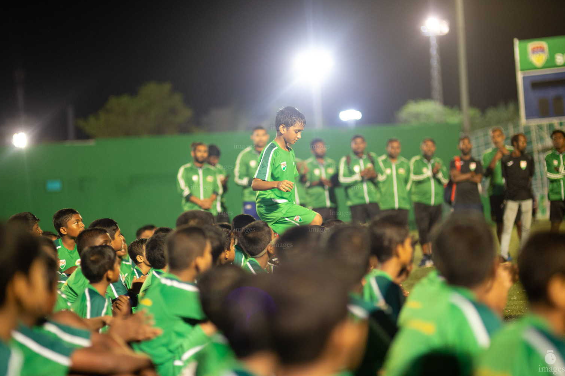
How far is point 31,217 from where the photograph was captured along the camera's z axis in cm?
541

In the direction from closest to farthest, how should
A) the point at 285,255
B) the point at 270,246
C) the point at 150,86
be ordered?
1. the point at 285,255
2. the point at 270,246
3. the point at 150,86

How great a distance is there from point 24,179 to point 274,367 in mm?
13957

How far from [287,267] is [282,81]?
53.0 m

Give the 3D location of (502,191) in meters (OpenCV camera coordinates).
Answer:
(4.08, 0.06, 9.37)

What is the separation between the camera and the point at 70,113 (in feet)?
133

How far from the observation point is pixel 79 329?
2300 millimetres

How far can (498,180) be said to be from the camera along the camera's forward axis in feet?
30.9

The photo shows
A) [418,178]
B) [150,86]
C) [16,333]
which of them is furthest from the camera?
[150,86]

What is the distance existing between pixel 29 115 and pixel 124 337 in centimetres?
4220

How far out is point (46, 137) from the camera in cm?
4608

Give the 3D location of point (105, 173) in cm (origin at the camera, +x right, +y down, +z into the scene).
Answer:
(-484, -39, 1380)

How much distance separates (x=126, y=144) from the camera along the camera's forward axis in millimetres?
13826

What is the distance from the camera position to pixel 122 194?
1376cm

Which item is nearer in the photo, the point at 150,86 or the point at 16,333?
the point at 16,333

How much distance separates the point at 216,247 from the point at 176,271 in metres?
0.67

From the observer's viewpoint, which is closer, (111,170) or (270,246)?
(270,246)

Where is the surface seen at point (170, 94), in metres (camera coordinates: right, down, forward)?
(-11.72, -9.80, 52.68)

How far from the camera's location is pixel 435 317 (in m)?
2.08

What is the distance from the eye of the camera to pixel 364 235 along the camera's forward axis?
3.03 metres

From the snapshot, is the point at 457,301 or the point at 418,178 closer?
the point at 457,301

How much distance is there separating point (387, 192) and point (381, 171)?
0.42m

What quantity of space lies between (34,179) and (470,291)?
45.4 ft
